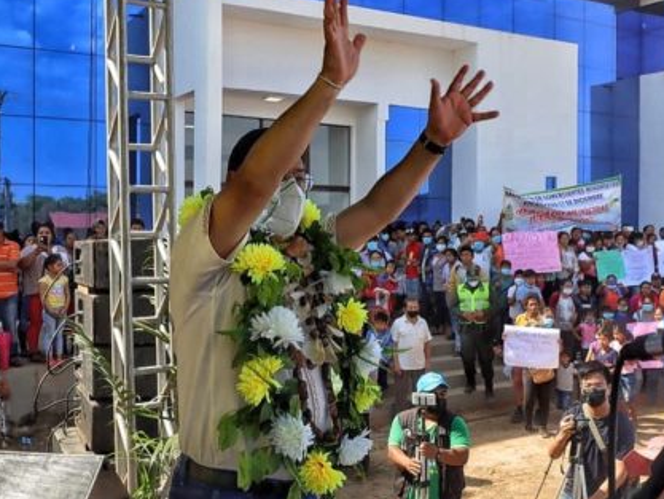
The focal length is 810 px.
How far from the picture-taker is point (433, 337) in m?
13.2

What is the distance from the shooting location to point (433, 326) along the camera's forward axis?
13.3m

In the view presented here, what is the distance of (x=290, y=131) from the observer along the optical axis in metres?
1.73

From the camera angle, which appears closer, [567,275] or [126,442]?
[126,442]

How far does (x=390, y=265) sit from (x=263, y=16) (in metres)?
4.99

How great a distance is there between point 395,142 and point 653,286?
19.4 feet

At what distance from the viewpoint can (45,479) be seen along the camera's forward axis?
3.91m

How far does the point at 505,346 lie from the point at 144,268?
6079 millimetres

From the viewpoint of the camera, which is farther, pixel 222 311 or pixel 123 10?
pixel 123 10

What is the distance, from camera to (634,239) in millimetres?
14616

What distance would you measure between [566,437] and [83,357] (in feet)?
11.2

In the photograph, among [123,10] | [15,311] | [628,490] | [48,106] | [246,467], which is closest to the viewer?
[628,490]

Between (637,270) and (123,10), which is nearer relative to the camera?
(123,10)

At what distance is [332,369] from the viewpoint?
2381mm

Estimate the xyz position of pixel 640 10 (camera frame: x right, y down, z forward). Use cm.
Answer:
(987, -763, 2529)

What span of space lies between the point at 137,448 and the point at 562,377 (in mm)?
7165

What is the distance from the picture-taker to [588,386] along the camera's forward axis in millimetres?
5639

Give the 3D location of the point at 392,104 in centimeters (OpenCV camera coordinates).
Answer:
(119, -284, 1577)

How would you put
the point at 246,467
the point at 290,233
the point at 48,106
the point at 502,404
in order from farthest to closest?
the point at 48,106, the point at 502,404, the point at 290,233, the point at 246,467

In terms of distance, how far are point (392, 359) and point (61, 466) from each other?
6.59 m

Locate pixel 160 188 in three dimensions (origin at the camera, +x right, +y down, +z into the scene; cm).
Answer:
(-113, -40, 537)

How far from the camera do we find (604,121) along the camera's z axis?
2367 cm

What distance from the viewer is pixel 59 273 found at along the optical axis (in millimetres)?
9603
